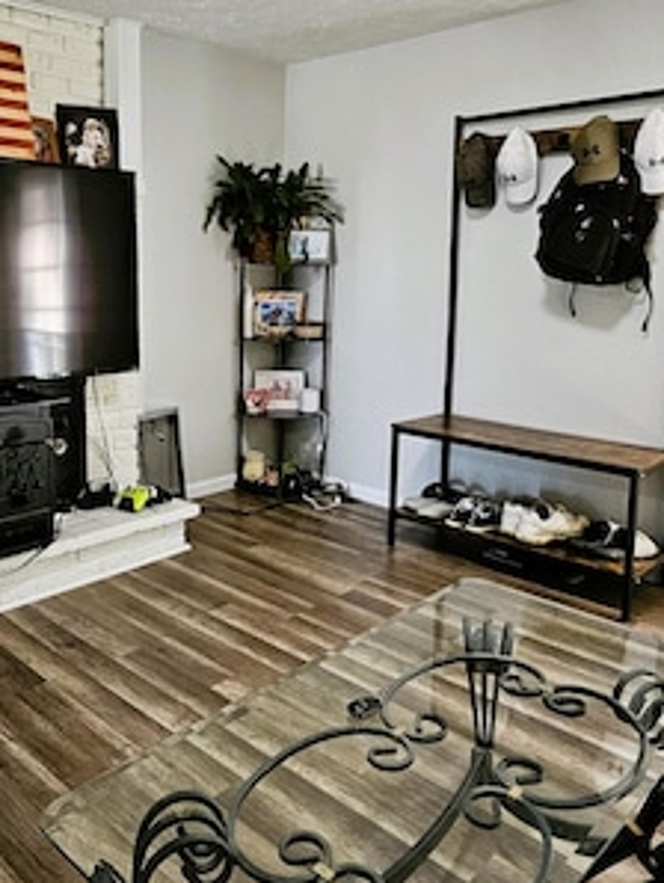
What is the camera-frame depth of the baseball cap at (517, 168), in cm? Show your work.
Edges: (516, 126), (516, 209)
Physical span across the view ≈ 34.6 cm
Apparent span = 209 − 126 = 83 px
Focal length ≈ 780 px
Depth = focal length × physical span / apparent span = 780 × 34.6 / 83 = 325.2 cm
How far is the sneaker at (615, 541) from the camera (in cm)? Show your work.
Edges: (571, 541), (661, 550)
Physical span across the view ≈ 34.2 cm
Apparent span = √((661 − 571)² + (550 − 541)²) = 90 px
Depth = focal length × physical span / apparent span = 780 × 34.2 / 90 = 296.4 cm
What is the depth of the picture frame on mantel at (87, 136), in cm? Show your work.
Edges: (87, 105), (87, 168)
Physical span across the view ≈ 26.2 cm
Apparent span = 168 − 105 = 63 px
Depth = focal length × physical span / apparent span = 780 × 26.2 / 63 = 324.4 cm
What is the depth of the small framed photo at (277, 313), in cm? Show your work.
Edges: (249, 313), (304, 313)
Physical span across the view ≈ 28.4 cm
Apparent span = 304 − 249 = 55 px
Depth = focal length × physical span / apparent span = 780 × 28.4 / 55 = 402.8 cm
